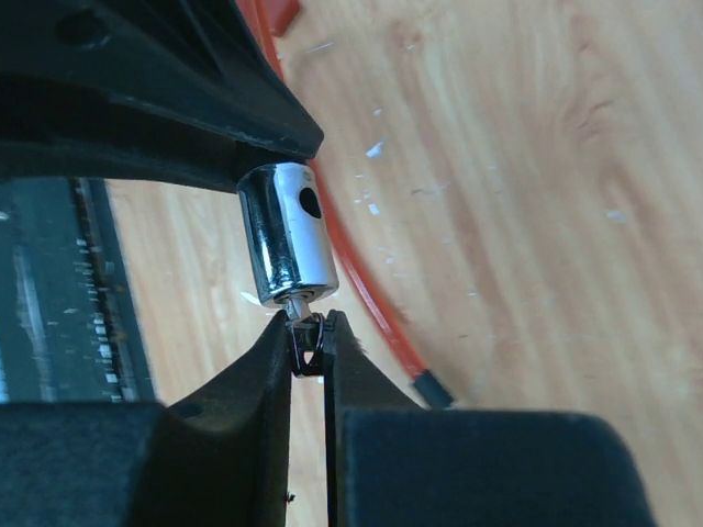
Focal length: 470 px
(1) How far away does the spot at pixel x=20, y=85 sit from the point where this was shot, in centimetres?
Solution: Roughly 10.7 cm.
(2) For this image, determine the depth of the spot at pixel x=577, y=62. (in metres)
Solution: 0.309 m.
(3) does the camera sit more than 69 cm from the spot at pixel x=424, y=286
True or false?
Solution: false
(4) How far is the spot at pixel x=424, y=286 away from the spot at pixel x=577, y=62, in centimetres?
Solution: My estimate is 17.5 cm.
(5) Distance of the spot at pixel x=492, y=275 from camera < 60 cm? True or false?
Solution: true
